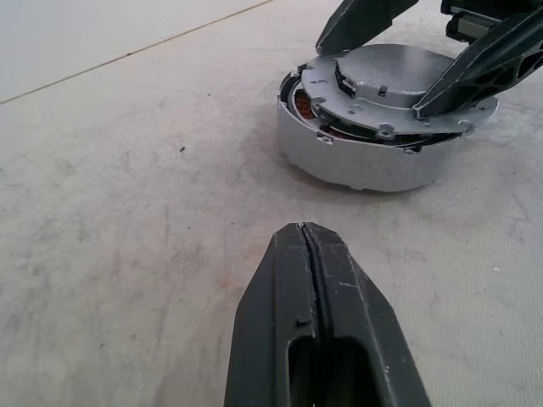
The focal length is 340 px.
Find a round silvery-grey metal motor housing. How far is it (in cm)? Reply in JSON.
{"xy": [349, 129], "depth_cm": 13.5}
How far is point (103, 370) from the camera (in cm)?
9.1
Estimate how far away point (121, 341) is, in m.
0.097
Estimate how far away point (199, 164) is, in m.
0.157
